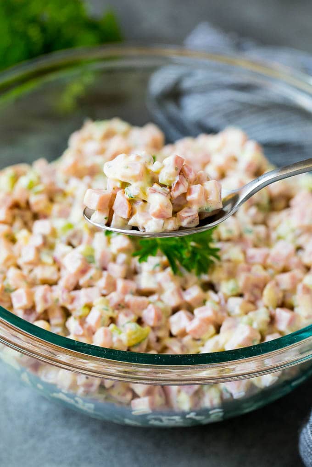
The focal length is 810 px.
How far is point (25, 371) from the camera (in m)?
0.398
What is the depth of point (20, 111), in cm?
54.7
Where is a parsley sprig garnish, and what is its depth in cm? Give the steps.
Pixel: (182, 251)
Endpoints: (137, 249), (218, 253)
Span in the image = sqrt((218 - 137)**2 + (253 - 249)**2) = 81 px
Physical span ~ 4.2 cm
Depth = focal length * physical span / span in the image = 810 * 4.2 / 81 = 42.0 cm
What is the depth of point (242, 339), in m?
0.391
